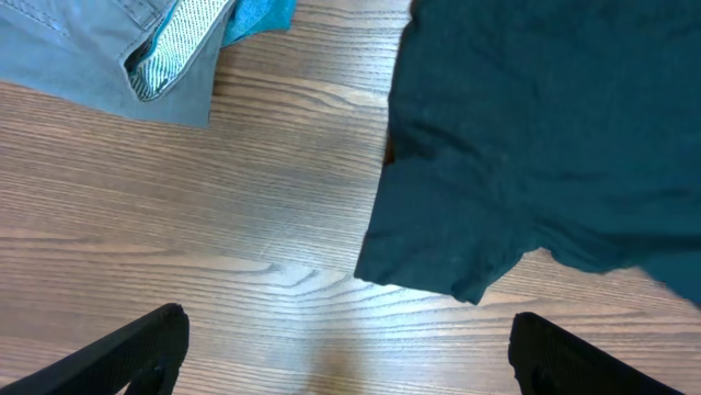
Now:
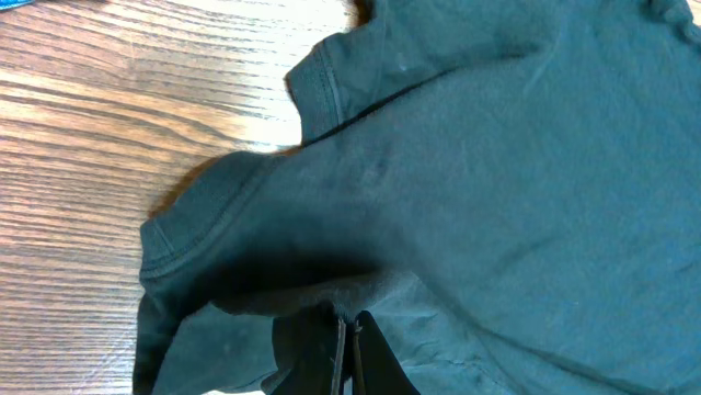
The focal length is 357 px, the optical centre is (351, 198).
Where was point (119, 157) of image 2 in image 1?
[293, 116]
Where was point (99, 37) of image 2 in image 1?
[284, 48]
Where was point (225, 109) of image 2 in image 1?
[350, 86]
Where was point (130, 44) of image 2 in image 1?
[300, 50]
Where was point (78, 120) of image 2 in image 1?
[273, 95]
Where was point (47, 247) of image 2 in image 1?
[258, 164]
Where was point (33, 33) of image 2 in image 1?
[254, 49]
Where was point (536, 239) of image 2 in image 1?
[565, 177]
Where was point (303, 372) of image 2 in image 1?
on the gripper
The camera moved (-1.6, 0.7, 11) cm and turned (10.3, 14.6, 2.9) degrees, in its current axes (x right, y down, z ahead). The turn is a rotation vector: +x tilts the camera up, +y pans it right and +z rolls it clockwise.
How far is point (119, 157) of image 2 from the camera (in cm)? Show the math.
In image 1: (293, 116)
Lens distortion: small
Corrected for the turn = (293, 116) rotated by (-10.3, -14.6, -2.9) degrees = (193, 184)
Shift in x = 193 - 119 = 74 px
Pixels from centre = 193 - 351 = -158 px
Depth = (focal length * move right - pixels from centre * move ahead) / shift = (357 * (-1.6) - (-158) * 11) / 74 = (-571.2 - (-1738)) / 74 = 1166.8 / 74 = 15.8 cm
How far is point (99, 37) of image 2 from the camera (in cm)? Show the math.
In image 1: (284, 48)
Lens distortion: small
Corrected for the turn = (284, 48) rotated by (-10.3, -14.6, -2.9) degrees = (183, 116)
Shift in x = 183 - 99 = 84 px
Pixels from centre = 183 - 351 = -168 px
Depth = (focal length * move right - pixels from centre * move ahead) / shift = (357 * (-1.6) - (-168) * 11) / 84 = (-571.2 - (-1848)) / 84 = 1276.8 / 84 = 15.2 cm
